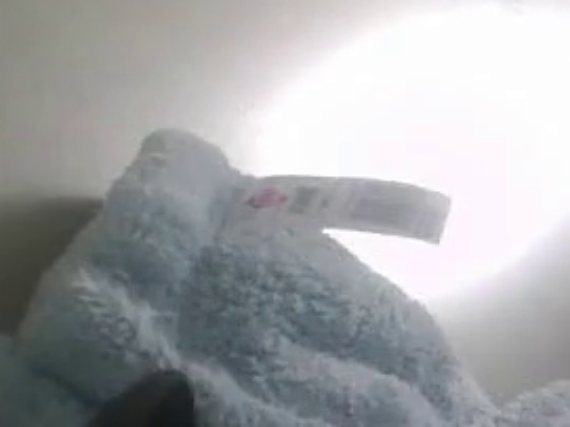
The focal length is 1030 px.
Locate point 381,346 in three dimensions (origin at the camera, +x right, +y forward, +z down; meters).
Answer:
(0.020, 0.211, 0.027)

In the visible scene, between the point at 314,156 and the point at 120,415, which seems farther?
the point at 314,156

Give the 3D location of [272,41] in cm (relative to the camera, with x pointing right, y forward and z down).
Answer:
(-0.4, 36.2, -6.0)

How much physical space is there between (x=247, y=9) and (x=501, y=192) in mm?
214

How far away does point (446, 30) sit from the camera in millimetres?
561

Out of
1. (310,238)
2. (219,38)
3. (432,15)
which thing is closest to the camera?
(310,238)

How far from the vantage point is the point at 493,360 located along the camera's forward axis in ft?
1.328

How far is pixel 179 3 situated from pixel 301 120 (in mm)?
61

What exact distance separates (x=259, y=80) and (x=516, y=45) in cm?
40.0

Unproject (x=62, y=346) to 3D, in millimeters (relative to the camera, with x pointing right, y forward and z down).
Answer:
(-36, 174, 22)

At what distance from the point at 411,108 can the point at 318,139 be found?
10.7cm

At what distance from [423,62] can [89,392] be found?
35.8cm

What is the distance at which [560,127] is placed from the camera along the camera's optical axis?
714mm

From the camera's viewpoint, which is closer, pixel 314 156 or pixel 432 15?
pixel 314 156

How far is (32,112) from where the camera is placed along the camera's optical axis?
0.241 meters

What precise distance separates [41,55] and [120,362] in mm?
103

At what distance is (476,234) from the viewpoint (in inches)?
18.07

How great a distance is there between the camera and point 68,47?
0.262 m

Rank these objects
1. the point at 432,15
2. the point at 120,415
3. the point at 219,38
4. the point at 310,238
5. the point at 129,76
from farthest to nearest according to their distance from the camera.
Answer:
the point at 432,15
the point at 219,38
the point at 129,76
the point at 310,238
the point at 120,415

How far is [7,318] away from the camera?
207 millimetres

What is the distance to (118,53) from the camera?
0.915 ft

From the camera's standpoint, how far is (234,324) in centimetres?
19.5
